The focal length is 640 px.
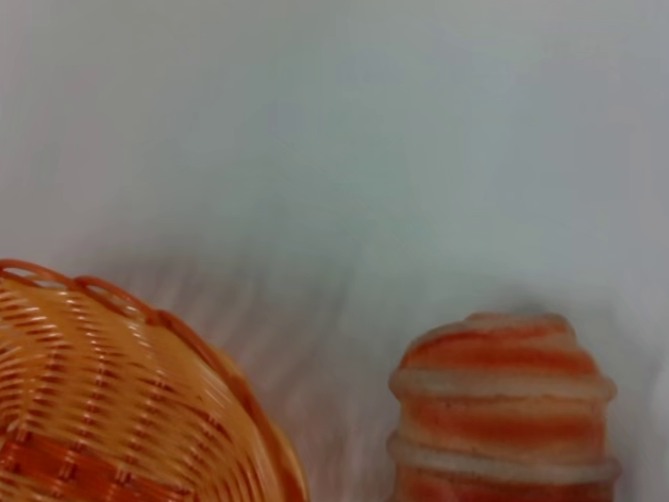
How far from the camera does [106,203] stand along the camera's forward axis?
276mm

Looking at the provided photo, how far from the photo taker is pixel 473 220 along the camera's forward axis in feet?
0.763

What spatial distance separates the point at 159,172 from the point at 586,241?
0.170m

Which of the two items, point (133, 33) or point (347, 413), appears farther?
point (133, 33)

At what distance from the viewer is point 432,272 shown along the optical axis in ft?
0.766

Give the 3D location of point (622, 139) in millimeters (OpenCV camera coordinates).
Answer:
(100, -38, 224)

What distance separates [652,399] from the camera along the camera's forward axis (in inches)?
8.16

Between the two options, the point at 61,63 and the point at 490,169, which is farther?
the point at 61,63

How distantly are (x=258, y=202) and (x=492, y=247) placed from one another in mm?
93

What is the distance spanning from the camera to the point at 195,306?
256 millimetres

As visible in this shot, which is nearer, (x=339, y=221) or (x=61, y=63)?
(x=339, y=221)

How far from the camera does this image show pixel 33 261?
28.0 cm

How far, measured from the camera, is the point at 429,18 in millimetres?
251

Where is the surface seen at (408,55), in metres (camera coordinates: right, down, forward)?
(0.029, -0.076, 0.251)

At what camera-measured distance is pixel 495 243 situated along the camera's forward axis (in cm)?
22.9

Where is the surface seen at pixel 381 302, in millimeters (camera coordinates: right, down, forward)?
(17, 19, 236)

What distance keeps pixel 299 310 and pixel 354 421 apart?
0.151 feet

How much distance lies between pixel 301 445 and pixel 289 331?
0.042m

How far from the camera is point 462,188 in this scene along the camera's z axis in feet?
0.774

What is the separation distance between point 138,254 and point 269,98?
84 mm

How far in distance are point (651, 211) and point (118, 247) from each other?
20.4cm
